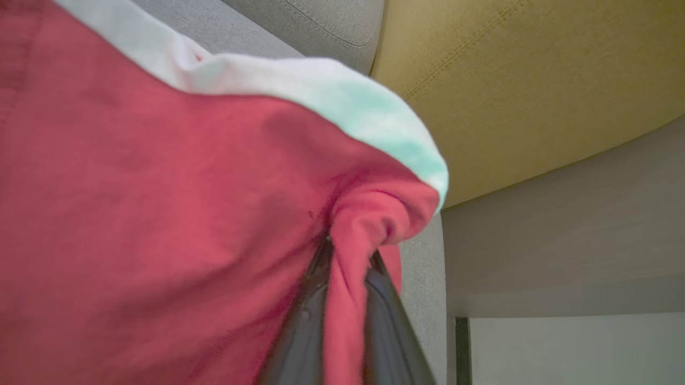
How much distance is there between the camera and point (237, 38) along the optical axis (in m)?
0.240

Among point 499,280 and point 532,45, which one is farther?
point 499,280

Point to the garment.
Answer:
(160, 186)

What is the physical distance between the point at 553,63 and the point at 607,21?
5.3 centimetres

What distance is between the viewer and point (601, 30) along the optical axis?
0.791 ft

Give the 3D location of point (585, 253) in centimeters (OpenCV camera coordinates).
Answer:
(36.1, 6.0, 38.0)

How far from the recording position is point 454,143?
393mm

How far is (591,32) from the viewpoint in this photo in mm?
245

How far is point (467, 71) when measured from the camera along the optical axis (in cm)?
30.8

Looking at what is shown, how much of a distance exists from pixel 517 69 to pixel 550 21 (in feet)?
0.165

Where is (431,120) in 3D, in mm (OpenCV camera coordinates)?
(123, -131, 367)

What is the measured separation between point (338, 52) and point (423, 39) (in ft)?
0.380

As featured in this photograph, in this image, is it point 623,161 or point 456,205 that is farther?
point 456,205

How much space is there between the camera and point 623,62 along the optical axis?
0.859 feet

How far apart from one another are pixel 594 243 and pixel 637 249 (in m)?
0.047

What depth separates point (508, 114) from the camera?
0.337m

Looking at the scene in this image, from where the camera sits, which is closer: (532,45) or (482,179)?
(532,45)

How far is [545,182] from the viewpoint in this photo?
1.472ft

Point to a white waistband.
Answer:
(321,85)
